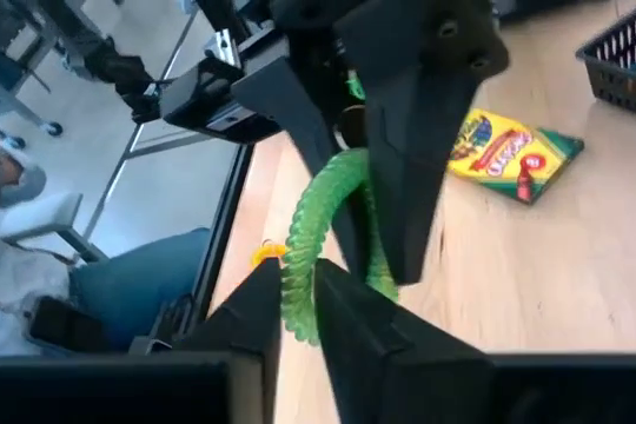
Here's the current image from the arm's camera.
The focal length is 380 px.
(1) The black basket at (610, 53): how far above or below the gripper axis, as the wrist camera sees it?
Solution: Up by 66 millimeters.
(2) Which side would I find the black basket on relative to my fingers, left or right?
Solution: Right.
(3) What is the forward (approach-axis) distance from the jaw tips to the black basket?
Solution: 241 millimeters.
